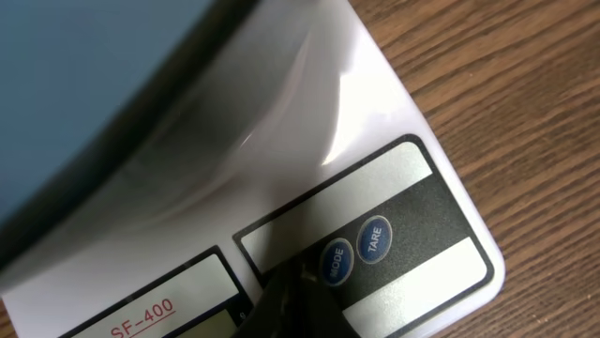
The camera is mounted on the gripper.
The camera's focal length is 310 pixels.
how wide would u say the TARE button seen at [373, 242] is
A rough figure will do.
That'd be about 1 cm.

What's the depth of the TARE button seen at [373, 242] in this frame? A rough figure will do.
Roughly 10 cm from the viewpoint.

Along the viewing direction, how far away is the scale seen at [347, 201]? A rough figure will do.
It's roughly 10 cm from the lens.

